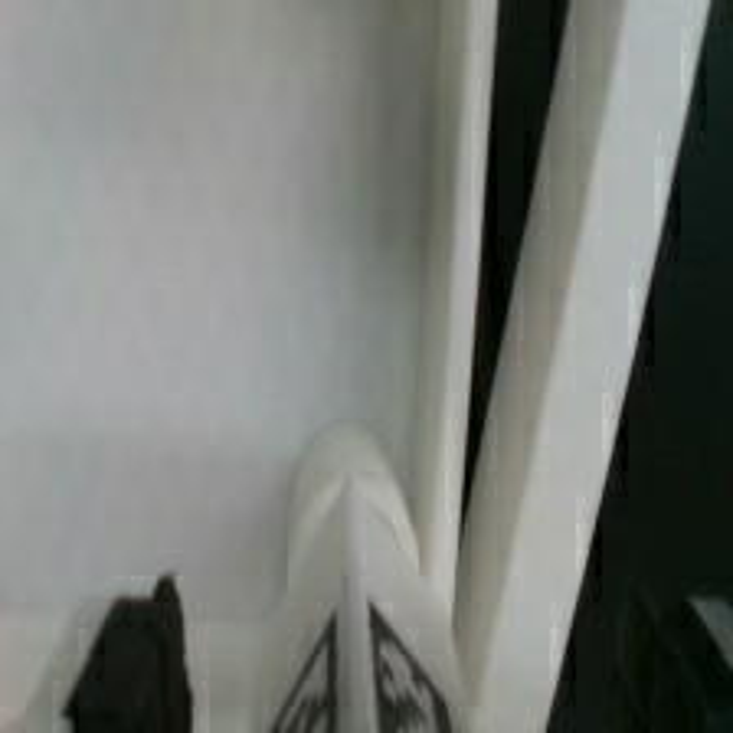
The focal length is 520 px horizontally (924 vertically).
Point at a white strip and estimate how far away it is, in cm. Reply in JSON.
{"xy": [623, 86], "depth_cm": 11.9}
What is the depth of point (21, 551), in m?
0.14
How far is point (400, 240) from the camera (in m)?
0.14
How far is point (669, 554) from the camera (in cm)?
17.0
